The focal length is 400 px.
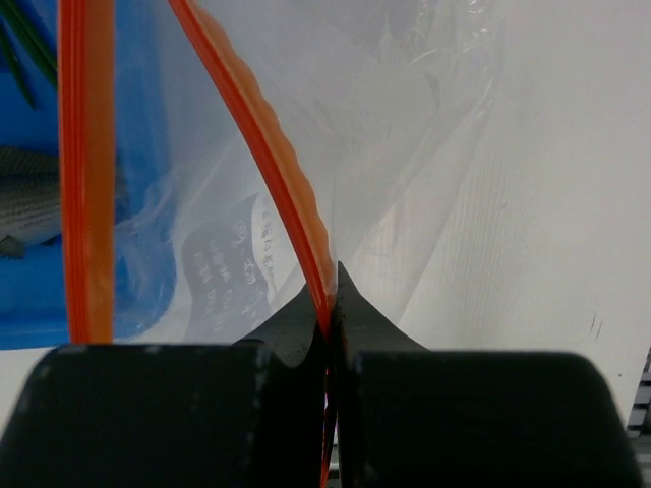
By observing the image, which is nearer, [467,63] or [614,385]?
[467,63]

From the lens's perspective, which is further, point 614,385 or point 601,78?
point 614,385

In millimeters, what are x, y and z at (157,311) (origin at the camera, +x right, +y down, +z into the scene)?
(-161, 81, 369)

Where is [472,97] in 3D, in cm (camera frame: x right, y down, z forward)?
(12.2, -10.8, 34.7)

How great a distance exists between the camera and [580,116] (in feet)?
1.18

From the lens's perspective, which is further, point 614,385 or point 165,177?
point 614,385

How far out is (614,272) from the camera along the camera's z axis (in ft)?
1.29

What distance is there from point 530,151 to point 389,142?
0.13 meters

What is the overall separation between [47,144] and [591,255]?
1.629 ft

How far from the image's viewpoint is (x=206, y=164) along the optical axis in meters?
0.34

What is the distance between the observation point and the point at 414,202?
0.36m

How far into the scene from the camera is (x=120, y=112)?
32.1 cm

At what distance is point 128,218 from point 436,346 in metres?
0.31

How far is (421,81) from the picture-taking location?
1.122ft

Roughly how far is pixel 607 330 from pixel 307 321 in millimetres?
435

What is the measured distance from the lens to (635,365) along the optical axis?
419 millimetres

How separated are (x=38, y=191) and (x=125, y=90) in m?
0.10

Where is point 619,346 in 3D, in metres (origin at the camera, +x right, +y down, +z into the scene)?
(0.303, 0.130, 0.412)

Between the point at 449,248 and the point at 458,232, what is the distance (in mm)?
17

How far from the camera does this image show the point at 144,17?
12.24 inches

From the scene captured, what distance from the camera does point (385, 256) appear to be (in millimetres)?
369
